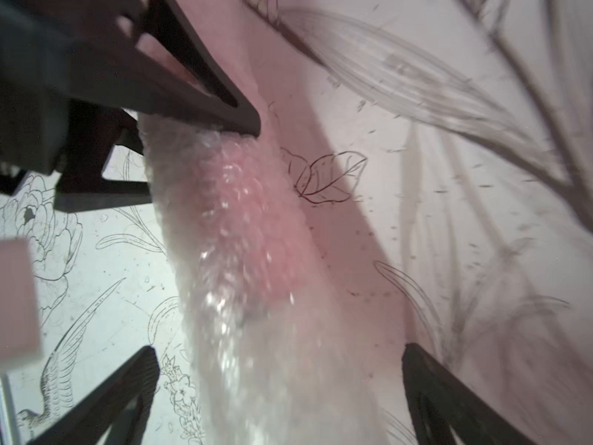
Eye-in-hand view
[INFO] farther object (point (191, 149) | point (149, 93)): Point (191, 149).
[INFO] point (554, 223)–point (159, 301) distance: 23.3 cm.
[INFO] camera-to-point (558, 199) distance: 12.8 cm.
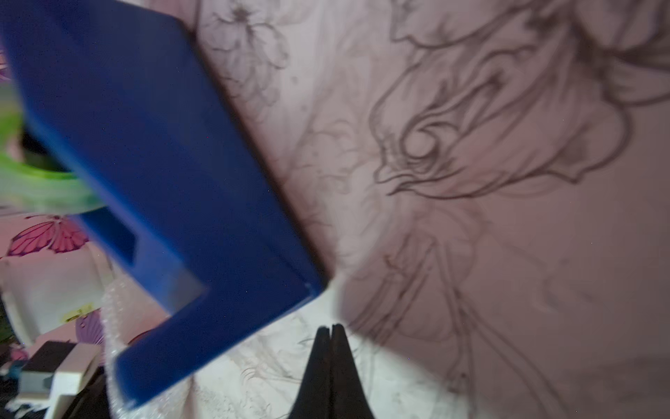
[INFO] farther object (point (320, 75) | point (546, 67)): Point (320, 75).
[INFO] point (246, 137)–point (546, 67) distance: 10.8 cm.
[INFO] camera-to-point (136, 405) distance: 6.7 cm.
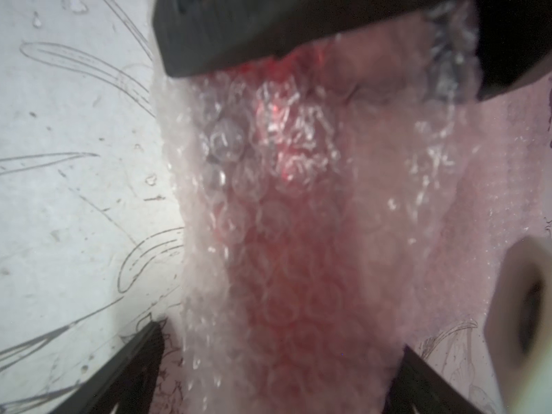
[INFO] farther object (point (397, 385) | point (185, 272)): Point (185, 272).
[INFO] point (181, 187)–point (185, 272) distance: 3.5 cm.
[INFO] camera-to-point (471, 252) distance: 18.0 cm.
